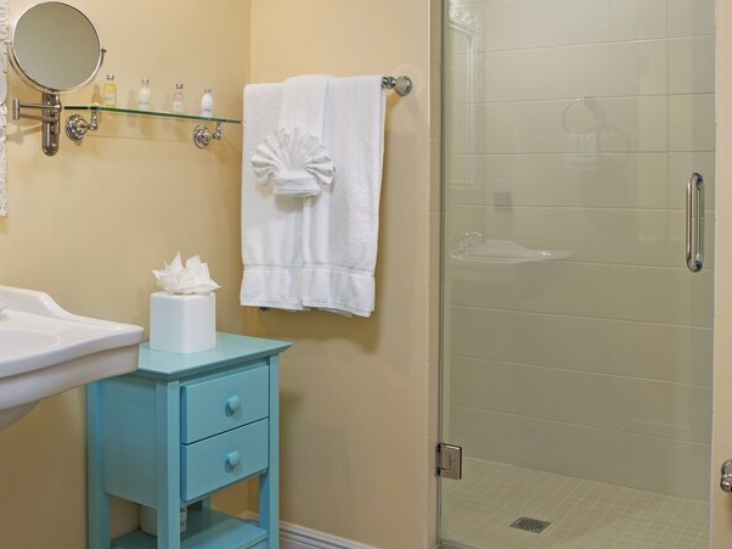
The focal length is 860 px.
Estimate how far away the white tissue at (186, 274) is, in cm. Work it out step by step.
Edge pixels: (156, 284), (219, 284)
Actual size ≈ 15.8 cm
Apparent size = 219 − 156 = 63 px
Depth = focal length × actual size / apparent size = 860 × 15.8 / 63 = 215.7 cm
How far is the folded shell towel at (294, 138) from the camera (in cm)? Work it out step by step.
Edge pixels: (293, 77), (293, 198)
Actual size ≈ 32.9 cm
Apparent size = 198 − 77 = 121 px
Depth = focal length × actual size / apparent size = 860 × 32.9 / 121 = 233.8 cm
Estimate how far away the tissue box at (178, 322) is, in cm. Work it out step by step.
Edge pixels: (149, 323), (216, 323)
Actual size ≈ 16.4 cm
Apparent size = 216 − 149 = 67 px
Depth = focal length × actual size / apparent size = 860 × 16.4 / 67 = 210.5 cm
